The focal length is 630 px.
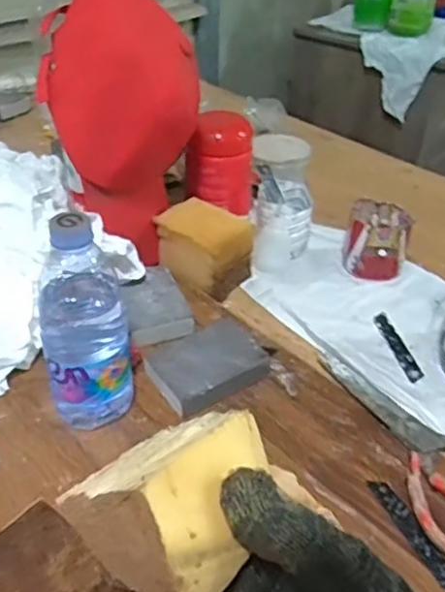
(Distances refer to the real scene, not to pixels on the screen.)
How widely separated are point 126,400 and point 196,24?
3.758 feet

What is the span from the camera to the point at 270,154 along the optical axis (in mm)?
826

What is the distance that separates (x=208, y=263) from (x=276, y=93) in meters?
1.215

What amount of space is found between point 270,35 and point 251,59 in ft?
0.265

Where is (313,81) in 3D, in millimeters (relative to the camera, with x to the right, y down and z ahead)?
(234, -550, 1597)

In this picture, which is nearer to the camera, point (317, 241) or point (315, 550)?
point (315, 550)

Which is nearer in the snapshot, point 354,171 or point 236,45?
point 354,171

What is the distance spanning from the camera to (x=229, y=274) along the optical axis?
69.9 centimetres

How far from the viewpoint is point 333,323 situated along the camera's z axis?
673mm

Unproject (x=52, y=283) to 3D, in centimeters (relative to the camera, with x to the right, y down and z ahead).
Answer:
(-13.1, -1.0, 48.0)

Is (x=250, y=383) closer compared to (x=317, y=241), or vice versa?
(x=250, y=383)

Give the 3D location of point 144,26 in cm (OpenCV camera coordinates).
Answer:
(-6.8, -23.7, 54.1)

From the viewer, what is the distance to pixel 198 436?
257mm

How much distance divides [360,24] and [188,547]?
4.826 feet

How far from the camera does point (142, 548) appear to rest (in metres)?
0.224

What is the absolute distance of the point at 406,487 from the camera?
20.33 inches

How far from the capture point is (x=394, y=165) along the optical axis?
99.5 centimetres

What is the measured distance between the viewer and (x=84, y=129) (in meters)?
0.568

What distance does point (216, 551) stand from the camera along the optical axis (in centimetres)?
24.3

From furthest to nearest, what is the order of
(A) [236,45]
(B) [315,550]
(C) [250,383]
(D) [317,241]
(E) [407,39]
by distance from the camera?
(A) [236,45] > (E) [407,39] > (D) [317,241] > (C) [250,383] > (B) [315,550]

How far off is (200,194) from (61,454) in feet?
1.209

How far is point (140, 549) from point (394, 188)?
2.902 feet

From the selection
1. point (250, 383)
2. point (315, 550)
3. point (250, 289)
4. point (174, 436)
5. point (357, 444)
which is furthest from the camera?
point (250, 289)
